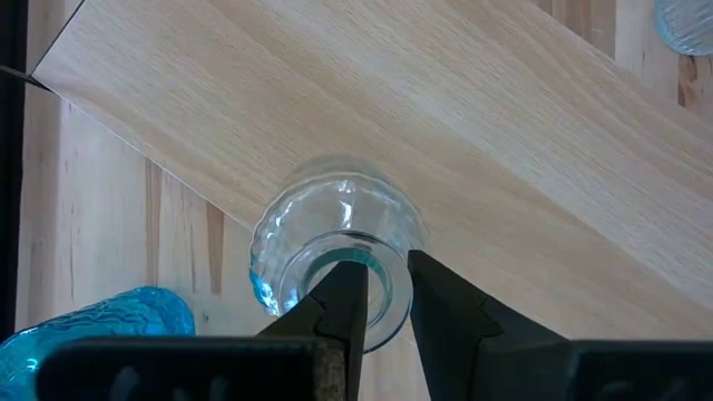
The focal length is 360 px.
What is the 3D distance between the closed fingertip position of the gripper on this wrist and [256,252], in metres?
0.042

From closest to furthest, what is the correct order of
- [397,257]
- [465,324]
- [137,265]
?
[465,324] < [397,257] < [137,265]

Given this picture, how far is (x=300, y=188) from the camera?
0.370 ft

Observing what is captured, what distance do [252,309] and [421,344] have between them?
0.606ft

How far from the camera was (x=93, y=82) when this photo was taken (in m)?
0.203

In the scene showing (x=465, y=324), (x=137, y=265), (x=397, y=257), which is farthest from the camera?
(x=137, y=265)

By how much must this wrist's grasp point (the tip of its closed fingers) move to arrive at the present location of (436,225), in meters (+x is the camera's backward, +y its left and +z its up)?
(-0.092, -0.033, 0.007)

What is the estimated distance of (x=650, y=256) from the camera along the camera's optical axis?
0.662 ft

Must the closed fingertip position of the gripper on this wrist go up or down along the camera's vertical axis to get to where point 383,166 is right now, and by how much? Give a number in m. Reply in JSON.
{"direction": "up", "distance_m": 0.040}

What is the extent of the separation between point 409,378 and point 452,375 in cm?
19.8

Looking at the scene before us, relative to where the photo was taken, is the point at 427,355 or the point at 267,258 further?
the point at 267,258

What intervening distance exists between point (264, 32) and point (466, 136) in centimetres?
12.8

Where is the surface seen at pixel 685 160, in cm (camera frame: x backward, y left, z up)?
(-20.2, -18.5, 2.4)

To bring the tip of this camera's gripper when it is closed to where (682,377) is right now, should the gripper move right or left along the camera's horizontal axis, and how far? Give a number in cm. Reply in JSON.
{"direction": "right", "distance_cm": 2.3}

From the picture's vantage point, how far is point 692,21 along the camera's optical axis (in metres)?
0.233

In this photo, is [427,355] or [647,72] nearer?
[427,355]

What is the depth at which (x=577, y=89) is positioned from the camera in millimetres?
202

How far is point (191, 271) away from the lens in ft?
0.808

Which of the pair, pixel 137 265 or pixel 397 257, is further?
pixel 137 265

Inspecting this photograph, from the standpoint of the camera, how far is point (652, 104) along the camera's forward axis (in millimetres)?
202

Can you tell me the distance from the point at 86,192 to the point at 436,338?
0.879 ft

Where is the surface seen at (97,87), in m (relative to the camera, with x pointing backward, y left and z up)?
(-0.203, 0.148, 0.066)

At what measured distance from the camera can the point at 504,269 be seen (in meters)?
0.202

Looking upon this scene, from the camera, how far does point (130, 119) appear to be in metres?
0.202

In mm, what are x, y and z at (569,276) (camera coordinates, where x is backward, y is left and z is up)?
(-202, -119, -41)

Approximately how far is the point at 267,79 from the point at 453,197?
0.406 feet

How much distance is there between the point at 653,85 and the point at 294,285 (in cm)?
28.6
